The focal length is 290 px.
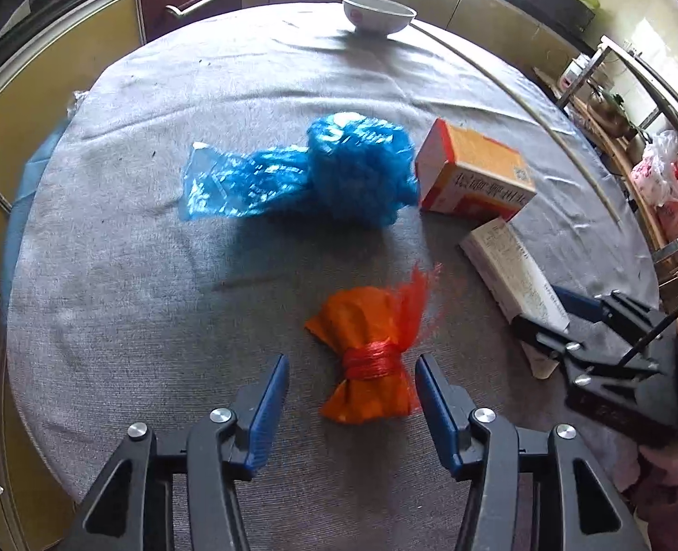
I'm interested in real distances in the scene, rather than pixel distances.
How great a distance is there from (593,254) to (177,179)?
0.414 meters

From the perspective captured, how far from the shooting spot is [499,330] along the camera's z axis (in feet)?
0.583

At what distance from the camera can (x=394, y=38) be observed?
0.345 metres

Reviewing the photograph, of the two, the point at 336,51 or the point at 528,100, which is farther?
the point at 528,100

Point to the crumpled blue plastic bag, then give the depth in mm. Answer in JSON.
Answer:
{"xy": [332, 169], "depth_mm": 140}

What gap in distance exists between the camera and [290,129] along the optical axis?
21.4 centimetres

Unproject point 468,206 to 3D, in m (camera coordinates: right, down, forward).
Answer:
(0.094, -0.051, 0.194)

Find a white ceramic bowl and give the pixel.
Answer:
(379, 13)

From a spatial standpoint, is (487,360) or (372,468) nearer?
(372,468)

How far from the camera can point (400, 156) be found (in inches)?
5.50

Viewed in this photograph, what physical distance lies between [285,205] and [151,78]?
0.926 feet

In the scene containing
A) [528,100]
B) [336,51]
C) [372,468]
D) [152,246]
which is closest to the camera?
[372,468]

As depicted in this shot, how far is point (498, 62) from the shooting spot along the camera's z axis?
0.421 meters

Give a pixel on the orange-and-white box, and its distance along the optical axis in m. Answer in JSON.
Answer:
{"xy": [476, 174], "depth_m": 0.166}

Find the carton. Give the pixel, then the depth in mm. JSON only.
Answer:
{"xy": [516, 287], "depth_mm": 173}

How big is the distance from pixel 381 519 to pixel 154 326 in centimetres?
17.0

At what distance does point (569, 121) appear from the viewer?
15.49 inches

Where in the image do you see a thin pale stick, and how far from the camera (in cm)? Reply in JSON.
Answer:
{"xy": [538, 118], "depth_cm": 33.4}

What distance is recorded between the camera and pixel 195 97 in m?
0.218

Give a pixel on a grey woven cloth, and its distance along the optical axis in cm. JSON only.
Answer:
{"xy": [138, 292], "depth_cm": 14.7}

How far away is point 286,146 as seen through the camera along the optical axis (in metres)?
0.206

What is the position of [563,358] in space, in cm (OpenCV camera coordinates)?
(13.3, 4.8, 12.9)

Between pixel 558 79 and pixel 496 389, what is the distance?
5.212ft
